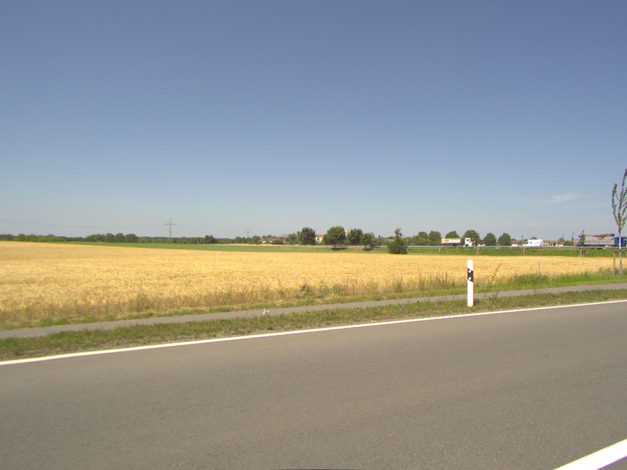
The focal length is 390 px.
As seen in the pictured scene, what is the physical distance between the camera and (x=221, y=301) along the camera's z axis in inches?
535

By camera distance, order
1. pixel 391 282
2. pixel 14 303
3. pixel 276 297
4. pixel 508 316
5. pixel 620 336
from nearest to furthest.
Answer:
pixel 620 336 → pixel 508 316 → pixel 14 303 → pixel 276 297 → pixel 391 282

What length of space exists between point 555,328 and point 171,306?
10.6 m

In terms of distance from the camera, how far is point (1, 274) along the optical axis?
19.2 m

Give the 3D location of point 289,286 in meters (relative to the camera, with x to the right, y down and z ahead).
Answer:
(-0.92, 1.91, 15.01)

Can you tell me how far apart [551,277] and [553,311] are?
14.3 m

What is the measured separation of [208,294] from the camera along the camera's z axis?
532 inches

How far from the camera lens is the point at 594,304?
8654mm

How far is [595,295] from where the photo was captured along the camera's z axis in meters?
10.1

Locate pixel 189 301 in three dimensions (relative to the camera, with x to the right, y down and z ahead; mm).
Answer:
(-4244, 2182, 13221)

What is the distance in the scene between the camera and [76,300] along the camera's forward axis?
38.7ft

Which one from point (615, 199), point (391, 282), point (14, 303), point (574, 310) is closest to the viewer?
point (574, 310)

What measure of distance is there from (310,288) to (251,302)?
317 cm

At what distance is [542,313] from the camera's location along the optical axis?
758 cm

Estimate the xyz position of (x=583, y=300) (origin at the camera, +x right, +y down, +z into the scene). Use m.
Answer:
(6.44, 1.51, 9.08)

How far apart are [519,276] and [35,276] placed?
23.8 m

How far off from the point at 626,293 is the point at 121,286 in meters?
15.6

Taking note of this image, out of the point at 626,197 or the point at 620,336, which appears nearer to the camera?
the point at 620,336

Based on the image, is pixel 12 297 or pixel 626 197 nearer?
pixel 12 297

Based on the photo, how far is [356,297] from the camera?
45.9 feet

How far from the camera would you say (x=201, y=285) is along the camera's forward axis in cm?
1379

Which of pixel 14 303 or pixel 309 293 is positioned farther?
pixel 309 293

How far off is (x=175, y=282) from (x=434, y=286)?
1073cm
